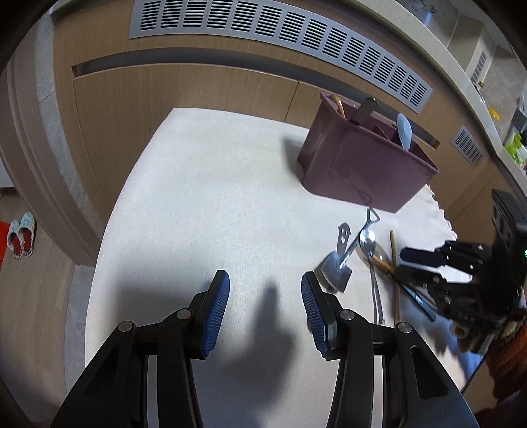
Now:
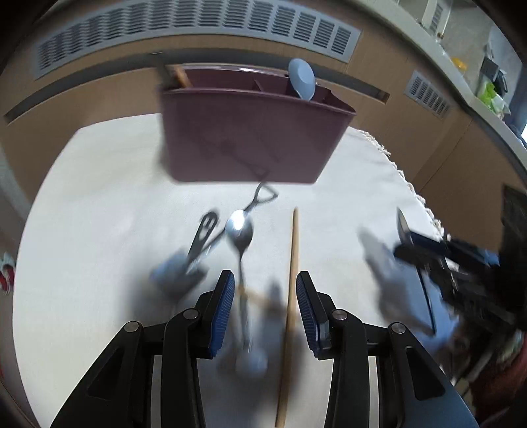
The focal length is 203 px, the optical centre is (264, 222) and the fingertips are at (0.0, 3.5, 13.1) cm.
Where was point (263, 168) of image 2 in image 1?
[368, 195]
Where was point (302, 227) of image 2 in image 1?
[396, 246]
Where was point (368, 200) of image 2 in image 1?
[425, 231]
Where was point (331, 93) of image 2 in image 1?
[418, 147]
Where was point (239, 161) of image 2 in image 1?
[353, 186]
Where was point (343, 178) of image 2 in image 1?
[410, 211]
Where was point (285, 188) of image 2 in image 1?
[381, 214]
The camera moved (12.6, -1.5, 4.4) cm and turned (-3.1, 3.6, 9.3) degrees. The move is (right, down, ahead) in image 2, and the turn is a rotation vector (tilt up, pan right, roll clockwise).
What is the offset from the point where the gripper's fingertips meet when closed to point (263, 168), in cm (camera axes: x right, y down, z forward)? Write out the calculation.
In image 1: (368, 195)
Lens distortion: too large to triangulate
Depth ≈ 20.4 cm
Right of the camera ≈ -0.1 cm
Down from the camera ≈ -5.6 cm
From the fingertips = (right, down, depth) - fingertips = (-0.1, -5.6, 20.4) - (0.0, 3.5, 13.1) = (-0.1, -9.1, 7.3) cm
Between the fingers? no
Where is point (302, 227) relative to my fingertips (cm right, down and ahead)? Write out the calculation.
In image 1: (396, 246)
Lens distortion: too large to triangulate
Depth ≈ 19.9 cm
Right of the camera = (x - centre x) × depth / focal length = (302 - 264) × 19.9 / 203 = 3.7 cm
Down from the camera = (y - centre y) × depth / focal length = (227 - 222) × 19.9 / 203 = 0.5 cm
From the fingertips = (right, down, depth) - fingertips = (3.7, 0.5, 19.9) - (0.0, 3.5, 13.1) = (3.7, -3.0, 6.8) cm
Between the fingers? no
